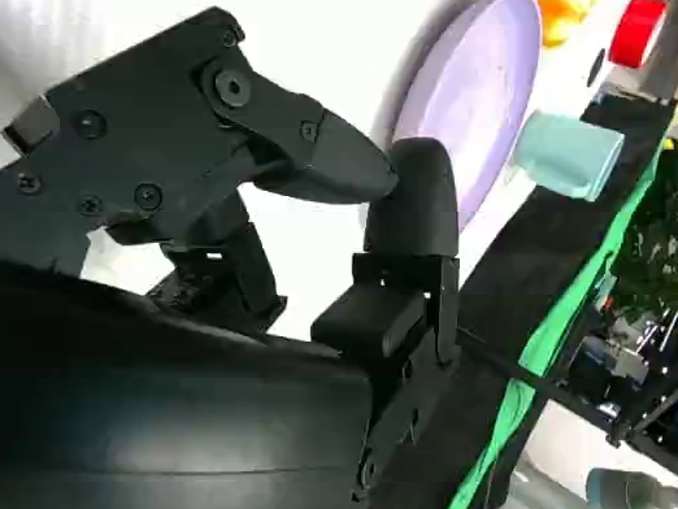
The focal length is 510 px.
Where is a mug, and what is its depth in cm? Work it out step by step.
Location: (565, 156)
Edges: (554, 191), (578, 118)
Size in the image = √((578 − 554)² + (191 − 118)²) = 77 px
True size ≈ 8.3 cm
Depth = focal length × true size / size in the image = 510 × 8.3 / 77 = 55.0 cm
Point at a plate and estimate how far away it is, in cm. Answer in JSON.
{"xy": [473, 83], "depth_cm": 37.6}
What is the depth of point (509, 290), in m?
0.981
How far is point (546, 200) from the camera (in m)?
1.052
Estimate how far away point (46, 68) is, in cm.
13.6
